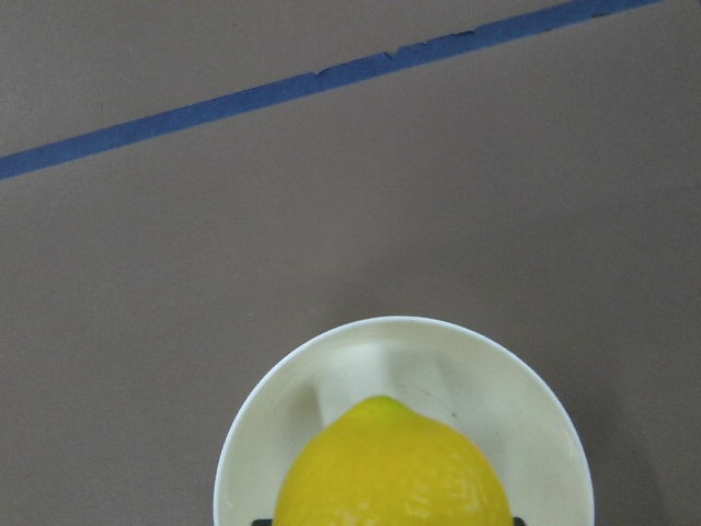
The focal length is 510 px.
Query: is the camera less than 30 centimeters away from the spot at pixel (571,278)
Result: Yes.
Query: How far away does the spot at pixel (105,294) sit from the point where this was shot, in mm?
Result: 216 millimeters.
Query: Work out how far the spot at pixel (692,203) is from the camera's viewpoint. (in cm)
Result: 20.1 centimeters, roughly.
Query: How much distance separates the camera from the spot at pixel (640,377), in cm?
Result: About 19.9 centimeters.
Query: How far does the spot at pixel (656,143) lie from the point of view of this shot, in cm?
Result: Its depth is about 20.3 centimeters.
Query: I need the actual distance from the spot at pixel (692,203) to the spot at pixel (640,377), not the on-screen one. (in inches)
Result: Best guess: 2.8 inches.
